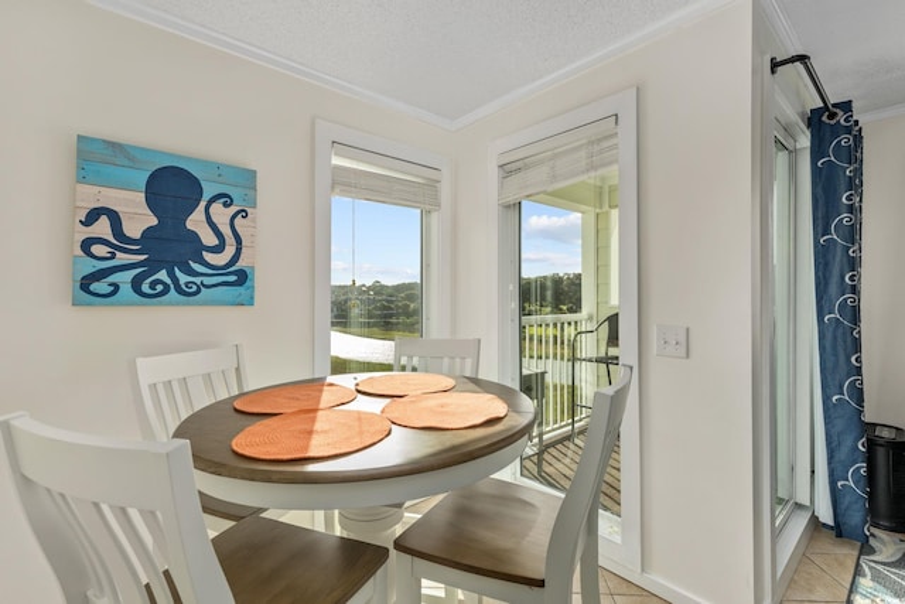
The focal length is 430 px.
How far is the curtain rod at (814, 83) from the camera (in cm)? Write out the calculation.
Opposite edges: (770, 59), (838, 114)
Real size ≈ 37.6 cm
Size in the image = √((838 − 770)² + (114 − 59)²) = 87 px
Distance from the camera = focal length × real size ÷ size in the image = 430 × 37.6 ÷ 87 = 185.8 cm
